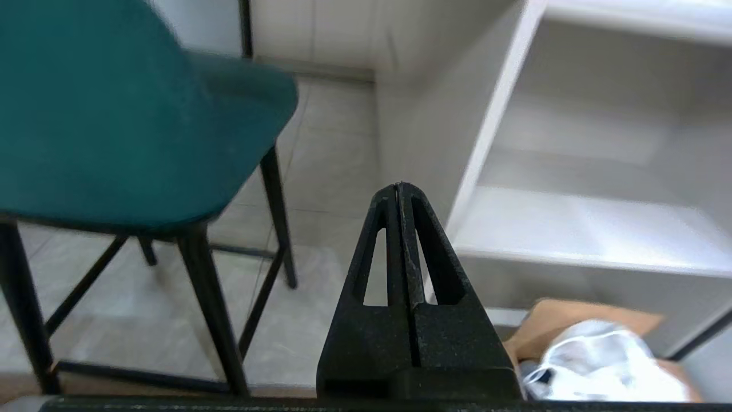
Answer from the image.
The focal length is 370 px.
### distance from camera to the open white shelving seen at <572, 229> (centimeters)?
63.1 cm.

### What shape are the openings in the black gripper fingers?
They are narrow and roughly triangular, tapering toward the fingertips.

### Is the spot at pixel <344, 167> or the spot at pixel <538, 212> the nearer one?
Going with the spot at pixel <538, 212>.

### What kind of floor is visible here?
A light tiled floor

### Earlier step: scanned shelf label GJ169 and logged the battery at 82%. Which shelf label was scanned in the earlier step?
The scanned shelf label was GJ169.

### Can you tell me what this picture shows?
A black gripper points forward between a teal chair with dark legs and a white shelf unit, with a crumpled white item on something brown at the lower right.

